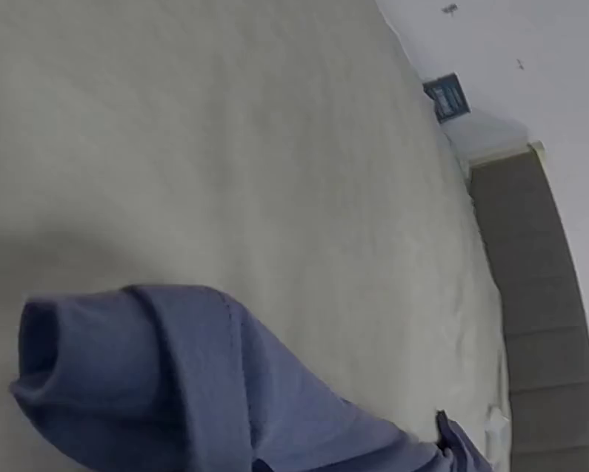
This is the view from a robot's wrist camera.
less depth (pixel <553, 467> vs pixel <459, 382>)	pixel <459, 382>
sensor-to-pixel <267, 171> distance	27.6 centimeters
sensor-to-pixel <536, 185> distance	129.5 centimeters
further back: pixel <387, 104> or pixel <148, 151>	pixel <387, 104>
pixel <107, 176> z-depth	16.4 centimeters
